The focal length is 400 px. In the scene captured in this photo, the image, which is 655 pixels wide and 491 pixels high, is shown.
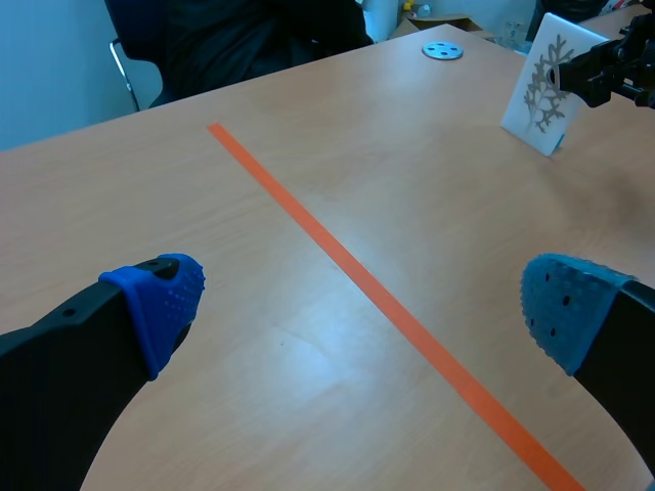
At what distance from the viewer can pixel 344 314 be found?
0.35 m

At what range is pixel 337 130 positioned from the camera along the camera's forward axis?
0.53 m

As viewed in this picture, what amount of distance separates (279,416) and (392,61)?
57.9 cm

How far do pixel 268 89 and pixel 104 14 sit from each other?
486 millimetres

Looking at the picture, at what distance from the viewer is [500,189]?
459 mm

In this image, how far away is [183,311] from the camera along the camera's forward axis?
102 millimetres

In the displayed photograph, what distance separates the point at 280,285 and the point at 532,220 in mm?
276

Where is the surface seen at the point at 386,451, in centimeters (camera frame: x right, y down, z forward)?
(3.9, 14.0, 28.2)

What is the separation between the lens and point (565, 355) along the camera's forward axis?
0.10m

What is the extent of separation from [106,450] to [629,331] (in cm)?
32.1

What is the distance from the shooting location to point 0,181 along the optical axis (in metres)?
0.46

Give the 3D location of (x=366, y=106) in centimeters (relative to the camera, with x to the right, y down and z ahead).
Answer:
(5.1, -20.8, 56.9)

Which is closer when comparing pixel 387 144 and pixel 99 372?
pixel 99 372

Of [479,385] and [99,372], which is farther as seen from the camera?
[479,385]

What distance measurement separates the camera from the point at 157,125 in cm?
53.7

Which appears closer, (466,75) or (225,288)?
(225,288)

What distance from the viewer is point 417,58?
2.174 ft

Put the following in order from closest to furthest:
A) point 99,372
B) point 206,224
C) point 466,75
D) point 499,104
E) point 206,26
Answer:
1. point 99,372
2. point 206,224
3. point 499,104
4. point 466,75
5. point 206,26

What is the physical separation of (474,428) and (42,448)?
0.951 ft

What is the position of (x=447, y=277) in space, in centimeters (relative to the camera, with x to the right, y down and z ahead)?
(11.0, 2.3, 37.9)

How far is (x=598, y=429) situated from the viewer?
29.2cm

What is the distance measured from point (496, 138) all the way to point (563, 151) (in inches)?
3.27

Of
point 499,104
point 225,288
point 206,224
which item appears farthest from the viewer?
point 499,104
